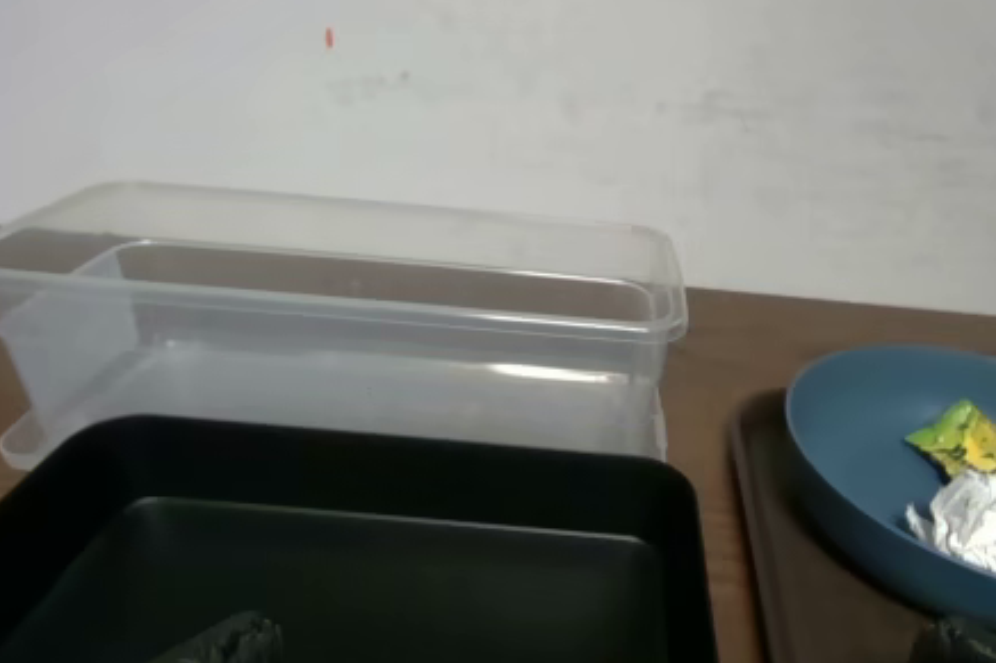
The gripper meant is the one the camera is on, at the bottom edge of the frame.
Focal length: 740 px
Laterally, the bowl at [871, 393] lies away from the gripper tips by sixteen centimetres to the right.
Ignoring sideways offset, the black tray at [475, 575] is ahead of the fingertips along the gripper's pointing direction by eighteen centimetres.
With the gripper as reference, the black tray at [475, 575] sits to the left.
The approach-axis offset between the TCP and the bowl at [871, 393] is thirty-three centimetres.
